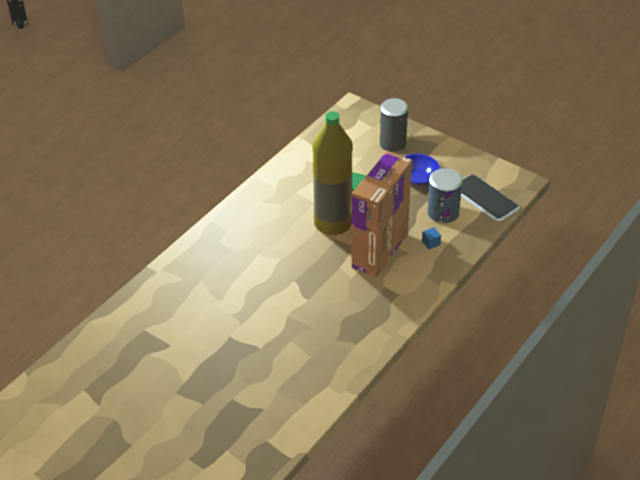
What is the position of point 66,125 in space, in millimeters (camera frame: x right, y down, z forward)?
(-956, -432, 4382)

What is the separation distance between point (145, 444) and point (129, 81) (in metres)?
2.58

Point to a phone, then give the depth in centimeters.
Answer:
(487, 198), 271.4 centimeters

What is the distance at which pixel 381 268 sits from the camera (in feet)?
8.39

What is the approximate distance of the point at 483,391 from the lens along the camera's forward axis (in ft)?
11.36

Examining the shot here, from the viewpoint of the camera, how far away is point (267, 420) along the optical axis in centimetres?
227.7

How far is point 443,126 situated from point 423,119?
0.275 feet

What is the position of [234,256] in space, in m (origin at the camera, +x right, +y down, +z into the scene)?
(-0.191, 0.037, 2.600)

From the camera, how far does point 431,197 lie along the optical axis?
2631mm

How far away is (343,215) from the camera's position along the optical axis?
261.1 cm

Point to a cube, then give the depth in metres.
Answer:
(431, 238), 2.589 metres

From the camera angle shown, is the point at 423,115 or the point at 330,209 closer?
the point at 330,209

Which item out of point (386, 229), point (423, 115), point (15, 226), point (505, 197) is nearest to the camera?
point (386, 229)

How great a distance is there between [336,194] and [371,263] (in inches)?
6.77

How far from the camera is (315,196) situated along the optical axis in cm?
259.1

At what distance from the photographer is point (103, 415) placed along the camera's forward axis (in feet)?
7.51

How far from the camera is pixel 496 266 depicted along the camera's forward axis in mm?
3829

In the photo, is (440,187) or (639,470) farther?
(639,470)

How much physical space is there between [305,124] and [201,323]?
2.02 metres
